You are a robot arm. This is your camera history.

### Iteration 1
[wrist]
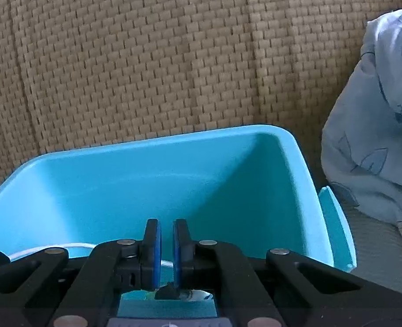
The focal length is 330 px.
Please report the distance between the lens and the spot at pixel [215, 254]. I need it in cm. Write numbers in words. nine centimetres

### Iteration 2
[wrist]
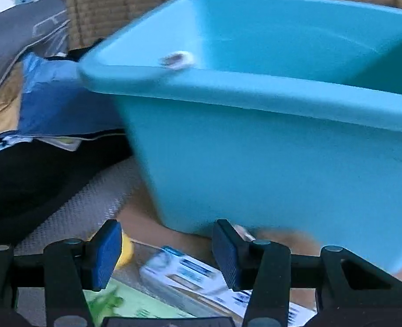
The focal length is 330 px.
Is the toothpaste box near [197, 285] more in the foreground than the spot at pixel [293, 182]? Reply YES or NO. NO
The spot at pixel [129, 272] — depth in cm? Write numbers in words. twenty-four centimetres
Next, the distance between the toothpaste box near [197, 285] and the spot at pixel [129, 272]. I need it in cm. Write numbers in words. six centimetres
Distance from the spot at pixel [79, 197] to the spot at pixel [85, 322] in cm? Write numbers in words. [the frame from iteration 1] twenty-seven centimetres
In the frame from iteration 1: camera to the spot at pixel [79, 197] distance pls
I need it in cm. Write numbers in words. thirty-one centimetres

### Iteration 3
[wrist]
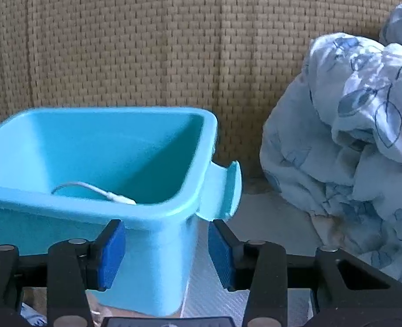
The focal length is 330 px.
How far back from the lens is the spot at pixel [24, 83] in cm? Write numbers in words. fifty-two centimetres
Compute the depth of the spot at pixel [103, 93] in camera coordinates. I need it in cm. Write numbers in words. fifty-two centimetres
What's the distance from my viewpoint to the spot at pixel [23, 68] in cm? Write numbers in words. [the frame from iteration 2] thirty-five centimetres
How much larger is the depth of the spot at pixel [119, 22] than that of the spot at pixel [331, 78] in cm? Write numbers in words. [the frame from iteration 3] seventeen centimetres
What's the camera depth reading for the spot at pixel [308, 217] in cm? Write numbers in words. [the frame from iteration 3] thirty-eight centimetres
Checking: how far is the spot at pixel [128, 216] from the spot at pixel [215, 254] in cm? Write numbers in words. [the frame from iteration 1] twenty-three centimetres
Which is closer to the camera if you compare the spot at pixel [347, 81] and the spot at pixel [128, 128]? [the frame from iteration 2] the spot at pixel [128, 128]
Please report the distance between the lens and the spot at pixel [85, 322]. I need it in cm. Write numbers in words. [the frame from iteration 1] five centimetres
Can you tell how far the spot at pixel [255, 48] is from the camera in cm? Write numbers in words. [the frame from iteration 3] forty-seven centimetres
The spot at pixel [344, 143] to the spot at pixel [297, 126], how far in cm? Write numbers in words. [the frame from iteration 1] ten centimetres
